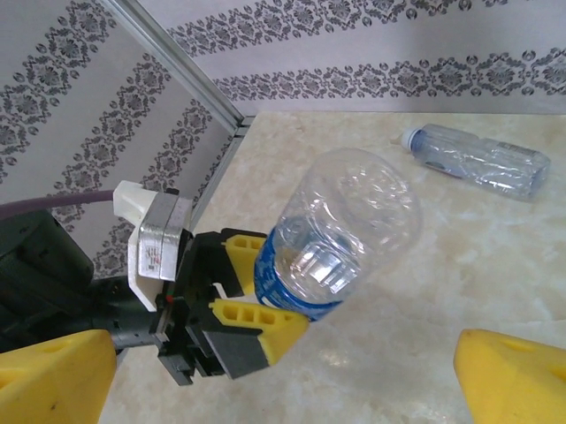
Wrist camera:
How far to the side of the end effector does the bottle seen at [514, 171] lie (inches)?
10.6 to the right

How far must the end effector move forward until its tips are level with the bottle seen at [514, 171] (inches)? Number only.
12.3

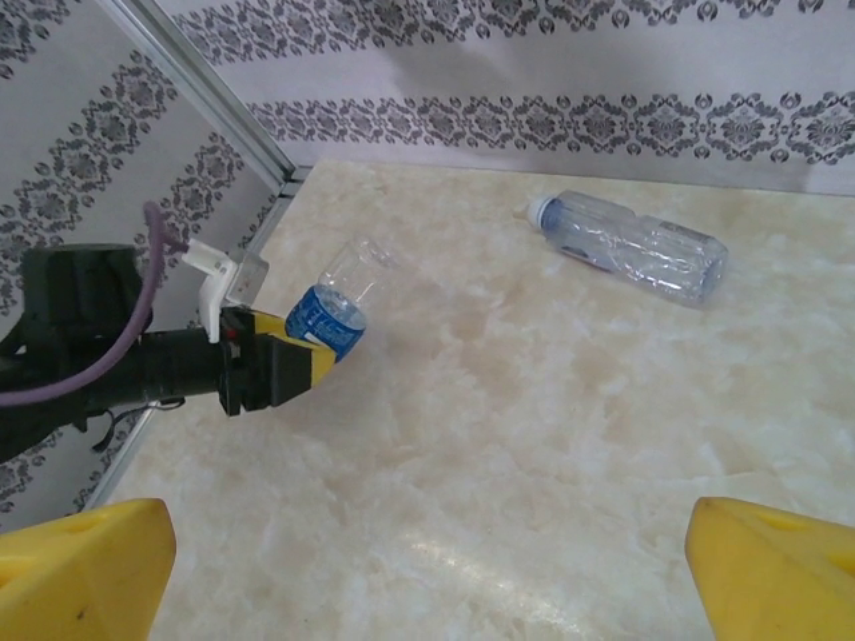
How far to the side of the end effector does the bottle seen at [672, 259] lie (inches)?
8.0 to the right

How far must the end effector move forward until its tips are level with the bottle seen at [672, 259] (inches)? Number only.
13.5

